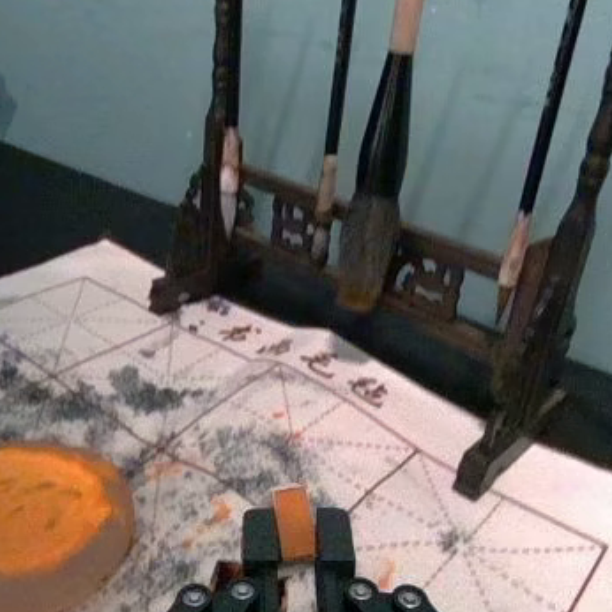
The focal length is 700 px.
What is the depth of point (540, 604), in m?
0.291
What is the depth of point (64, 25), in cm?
72.2
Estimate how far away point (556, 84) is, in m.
0.296
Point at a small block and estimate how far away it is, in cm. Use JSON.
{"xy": [292, 501], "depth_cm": 15.8}
